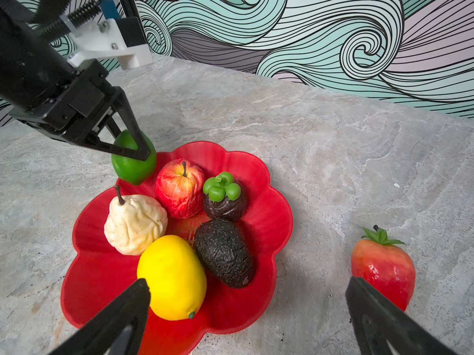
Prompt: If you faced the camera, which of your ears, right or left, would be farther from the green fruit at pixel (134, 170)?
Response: left

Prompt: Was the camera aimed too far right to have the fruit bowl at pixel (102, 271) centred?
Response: yes

